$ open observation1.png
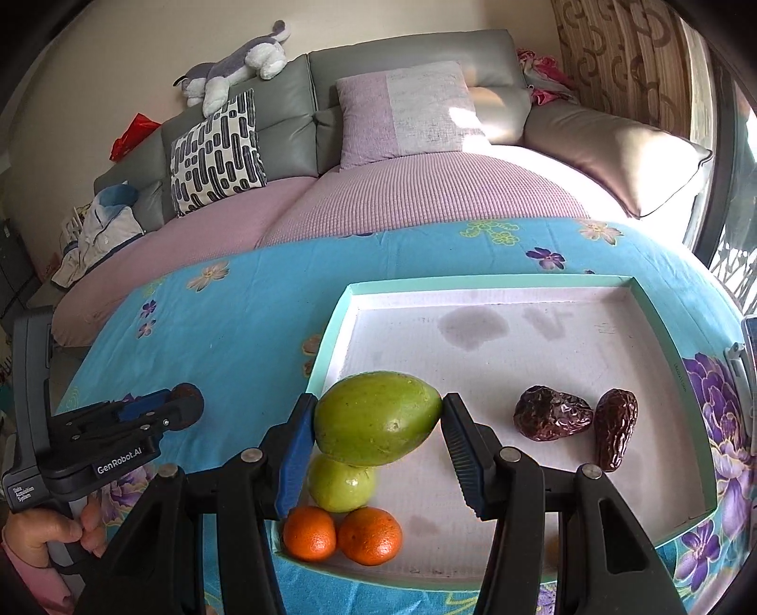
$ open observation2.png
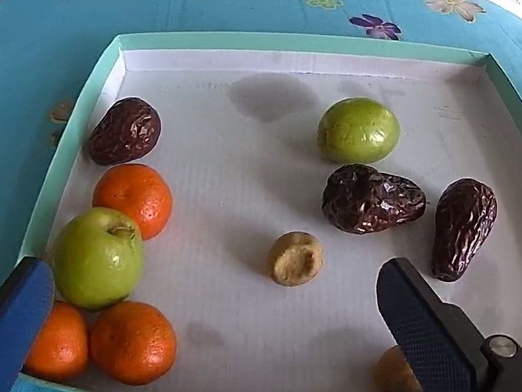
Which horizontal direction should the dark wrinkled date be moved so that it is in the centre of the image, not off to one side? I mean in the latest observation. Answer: right
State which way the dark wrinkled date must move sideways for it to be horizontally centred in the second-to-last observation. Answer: left
